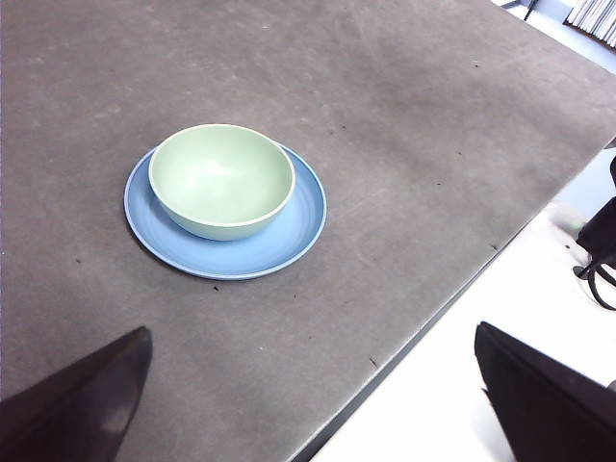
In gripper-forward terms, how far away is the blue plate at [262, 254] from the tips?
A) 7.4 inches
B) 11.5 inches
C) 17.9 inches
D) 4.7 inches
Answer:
B
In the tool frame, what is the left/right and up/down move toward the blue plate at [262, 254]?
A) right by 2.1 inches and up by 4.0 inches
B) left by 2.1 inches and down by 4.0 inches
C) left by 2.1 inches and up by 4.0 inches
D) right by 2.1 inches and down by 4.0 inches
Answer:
B
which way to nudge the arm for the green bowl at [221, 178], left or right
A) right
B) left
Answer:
B
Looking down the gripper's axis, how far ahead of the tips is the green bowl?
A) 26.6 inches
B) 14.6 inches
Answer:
B
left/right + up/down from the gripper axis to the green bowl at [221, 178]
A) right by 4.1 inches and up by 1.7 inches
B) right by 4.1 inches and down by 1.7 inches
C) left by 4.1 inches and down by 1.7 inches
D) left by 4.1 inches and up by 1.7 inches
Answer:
C
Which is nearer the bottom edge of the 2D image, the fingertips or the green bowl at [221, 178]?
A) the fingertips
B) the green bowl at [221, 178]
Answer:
A
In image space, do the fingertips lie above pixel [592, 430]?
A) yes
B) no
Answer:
A
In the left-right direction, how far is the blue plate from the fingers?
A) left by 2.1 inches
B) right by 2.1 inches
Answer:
A
